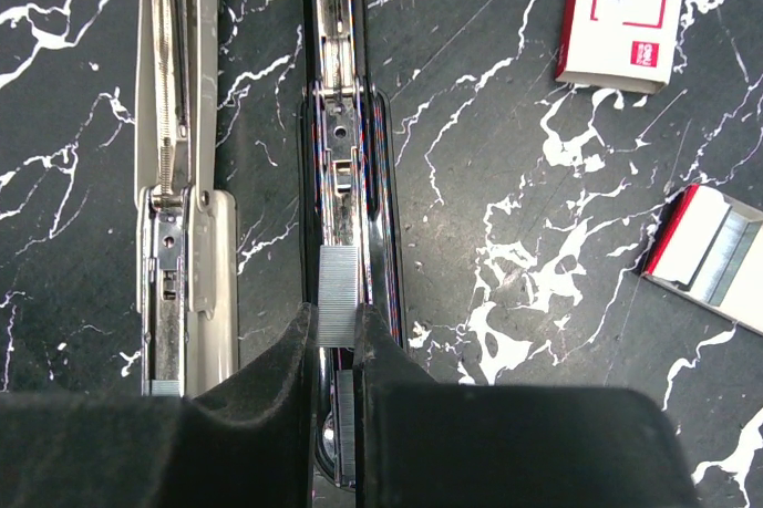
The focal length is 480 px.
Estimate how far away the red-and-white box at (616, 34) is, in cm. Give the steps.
Real span ~ 4.1 cm
Edge pixels: (563, 27), (675, 42)
Span in the image = sqrt((675 - 563)**2 + (42 - 27)**2) = 113 px
Depth = focal length * real span / span in the image = 480 * 4.1 / 113 = 17.4 cm
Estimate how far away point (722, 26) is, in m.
0.187
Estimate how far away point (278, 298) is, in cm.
19.6
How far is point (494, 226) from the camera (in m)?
0.191
